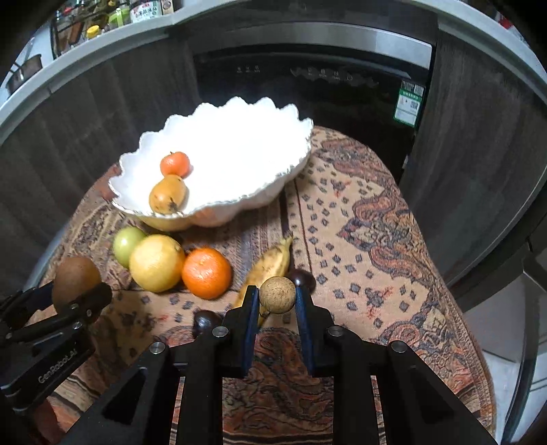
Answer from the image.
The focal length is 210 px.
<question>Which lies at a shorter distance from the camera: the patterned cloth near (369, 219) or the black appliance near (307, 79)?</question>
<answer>the patterned cloth</answer>
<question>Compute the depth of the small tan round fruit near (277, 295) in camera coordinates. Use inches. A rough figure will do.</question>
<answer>4 inches</answer>
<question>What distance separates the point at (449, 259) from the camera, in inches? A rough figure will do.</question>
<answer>18 inches</answer>
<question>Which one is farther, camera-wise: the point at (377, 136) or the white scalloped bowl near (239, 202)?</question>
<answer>the point at (377, 136)</answer>
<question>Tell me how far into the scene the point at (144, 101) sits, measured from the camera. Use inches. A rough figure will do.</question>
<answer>16 inches</answer>
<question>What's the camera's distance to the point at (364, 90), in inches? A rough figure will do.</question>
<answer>12 inches</answer>
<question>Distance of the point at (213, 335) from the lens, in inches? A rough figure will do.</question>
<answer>3 inches</answer>
